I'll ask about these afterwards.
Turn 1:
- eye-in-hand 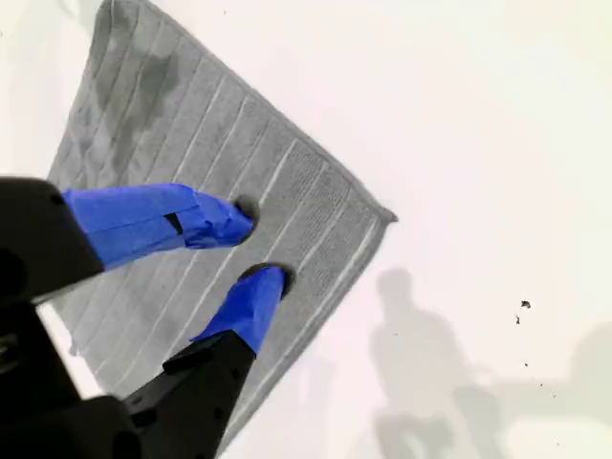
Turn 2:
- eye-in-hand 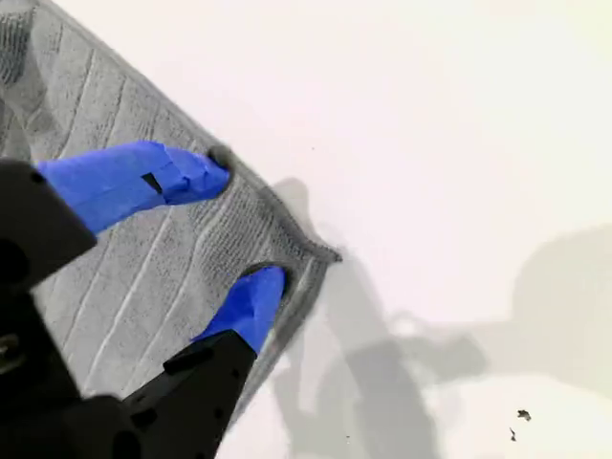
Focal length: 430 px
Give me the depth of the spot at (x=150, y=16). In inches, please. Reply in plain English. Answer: I'd estimate 7.9 in.
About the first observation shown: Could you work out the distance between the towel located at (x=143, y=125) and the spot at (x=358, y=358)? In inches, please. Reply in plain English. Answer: Around 9.0 in.
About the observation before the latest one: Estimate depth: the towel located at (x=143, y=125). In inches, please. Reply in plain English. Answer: Close to 12.8 in.
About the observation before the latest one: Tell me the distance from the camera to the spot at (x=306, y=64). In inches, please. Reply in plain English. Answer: Roughly 10.3 in.
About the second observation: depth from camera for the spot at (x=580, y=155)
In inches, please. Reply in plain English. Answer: I'd say 5.0 in.
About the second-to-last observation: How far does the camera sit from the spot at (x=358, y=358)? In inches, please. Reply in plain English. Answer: Looks like 9.8 in.
